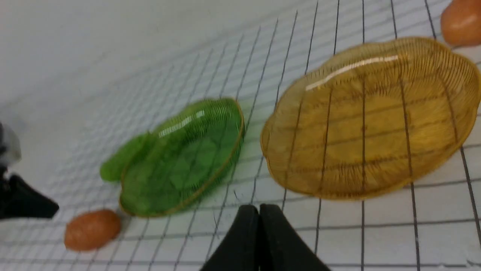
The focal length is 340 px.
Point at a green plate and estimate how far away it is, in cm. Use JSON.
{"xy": [171, 165], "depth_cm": 63.6}
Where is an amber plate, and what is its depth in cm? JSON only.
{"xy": [369, 122], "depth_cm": 42.9}
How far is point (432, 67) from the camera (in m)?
0.41
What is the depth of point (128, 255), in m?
0.53
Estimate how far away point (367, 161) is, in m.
0.39
